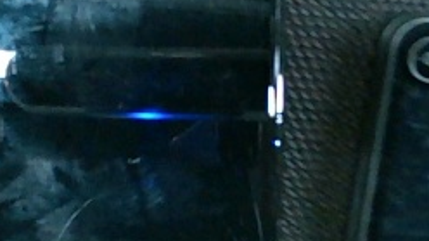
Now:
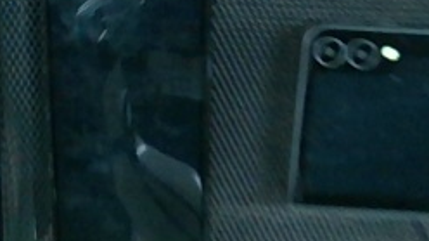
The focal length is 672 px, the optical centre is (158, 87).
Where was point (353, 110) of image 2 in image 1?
out of view
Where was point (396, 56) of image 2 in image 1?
out of view
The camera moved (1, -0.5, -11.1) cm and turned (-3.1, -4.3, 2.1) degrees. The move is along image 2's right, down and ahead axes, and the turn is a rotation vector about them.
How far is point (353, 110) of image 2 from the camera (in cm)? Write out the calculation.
Match in image 1: out of view, so can't triangulate
Depth: about 28.0 cm
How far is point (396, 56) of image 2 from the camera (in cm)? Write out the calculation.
Match in image 1: out of view, so can't triangulate
Depth: about 27.3 cm
